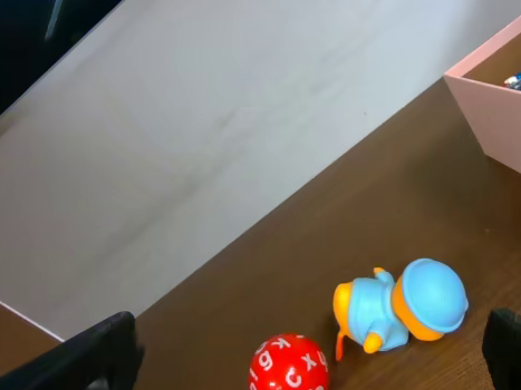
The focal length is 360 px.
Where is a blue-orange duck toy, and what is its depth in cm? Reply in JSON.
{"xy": [385, 308], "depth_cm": 27.5}
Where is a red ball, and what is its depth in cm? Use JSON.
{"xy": [288, 367], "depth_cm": 26.4}
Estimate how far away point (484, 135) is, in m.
0.347
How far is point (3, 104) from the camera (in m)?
0.530
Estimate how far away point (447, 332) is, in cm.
26.7
